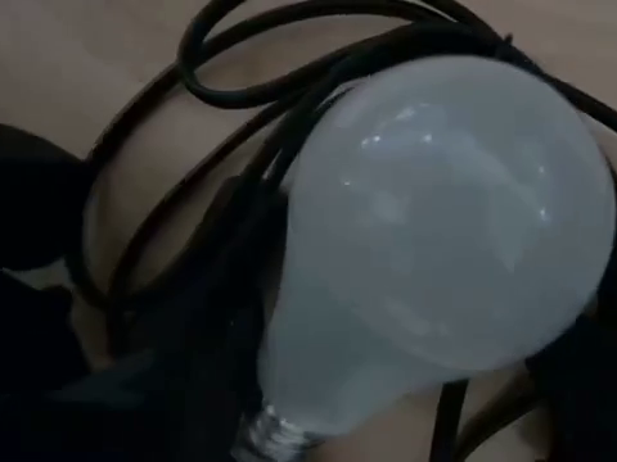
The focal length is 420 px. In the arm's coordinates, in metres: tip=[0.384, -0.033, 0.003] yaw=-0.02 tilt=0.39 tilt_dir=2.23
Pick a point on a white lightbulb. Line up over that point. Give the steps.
White lightbulb: pixel (440, 231)
Spot straight below the gripper: (398, 295)
Error right in the image ≈ 0.014 m
Error up in the image ≈ 0.021 m
Image right, in the arm's axes = (cos(yaw), sin(yaw)) = (cos(-0.02), sin(-0.02)) = (1.000, -0.020)
Image up, in the arm's axes = (-sin(yaw), cos(yaw)) = (0.020, 1.000)
Move = error right * image right + error up * image up = 0.014 * (1.000, -0.020) + 0.021 * (0.020, 1.000) = (0.014, 0.021) m
Goal = tip + move = (0.384, -0.033) + (0.014, 0.021) = (0.398, -0.012) m
Length of the move = sqrt(0.014^2 + 0.021^2) = 0.025 m
Already lined up (within 0.02 m)? 0.025 >= 0.02, so no
